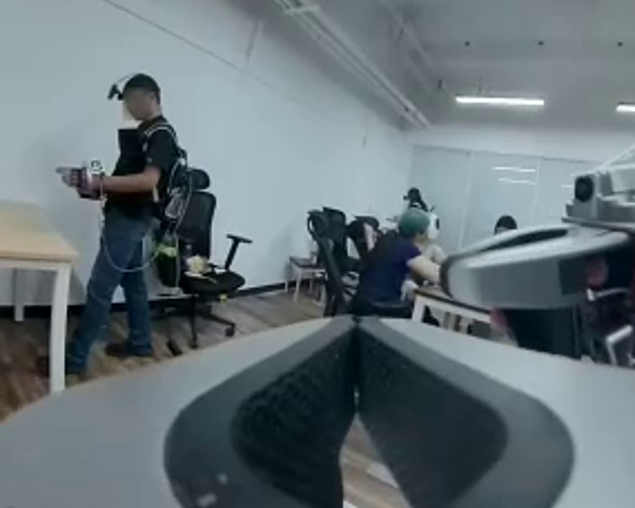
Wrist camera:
Q: Report the point-to-point distance between the surface at column 170, row 159 and the surface at column 500, row 130.
A. 22.23 m
B. 47.21 m
C. 4.93 m
D. 10.46 m
A: C
Q: If I'm looking through this camera, how far away is the surface at column 179, row 3?
A. 1.15 m
B. 1.99 m
A: B
Q: Compute the depth of the surface at column 170, row 159 in camera coordinates.
A. 1.65 m
B. 3.18 m
A: A
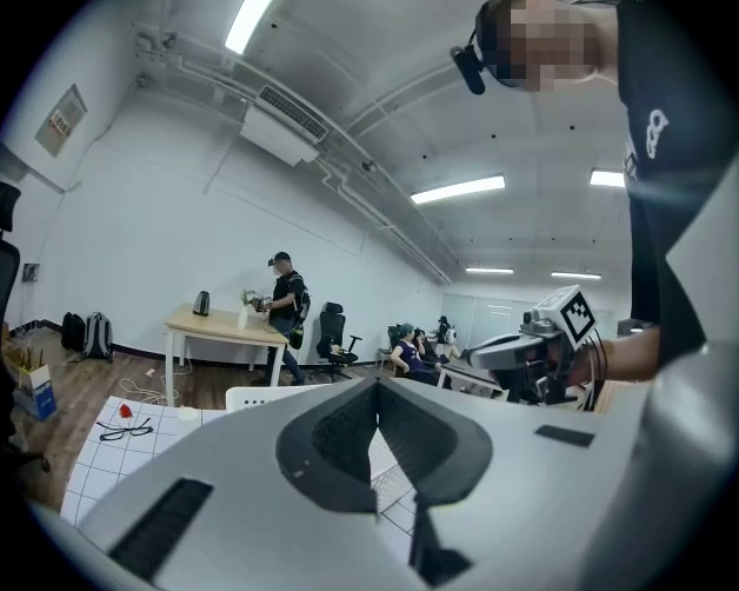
Q: Report the point-to-point distance between the surface at column 311, row 194 and the surface at column 485, row 352.
A. 1.41 m
B. 3.00 m
A: B
Q: If I'm looking through this camera, how far away is the surface at column 290, row 231?
A. 2.34 m
B. 1.46 m
A: A
Q: Compute the depth of the surface at column 311, row 194 in camera coordinates.
A. 2.49 m
B. 4.09 m
C. 6.73 m
A: A
